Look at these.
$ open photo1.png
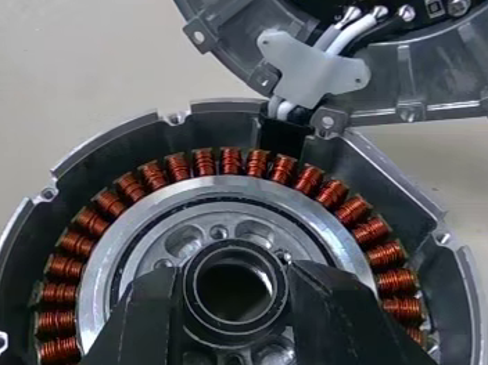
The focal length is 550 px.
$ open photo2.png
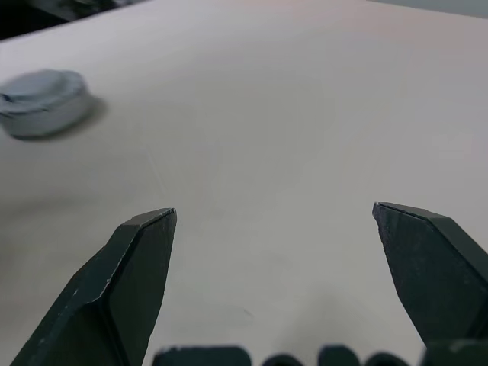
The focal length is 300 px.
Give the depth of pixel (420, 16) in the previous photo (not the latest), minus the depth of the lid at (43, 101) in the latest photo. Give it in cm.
-18.2 centimetres
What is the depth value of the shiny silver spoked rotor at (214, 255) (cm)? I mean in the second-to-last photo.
10.7 centimetres
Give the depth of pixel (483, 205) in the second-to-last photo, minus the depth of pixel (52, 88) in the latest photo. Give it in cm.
-15.0 centimetres
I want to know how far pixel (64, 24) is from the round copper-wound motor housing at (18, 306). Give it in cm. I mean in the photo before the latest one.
11.1 centimetres
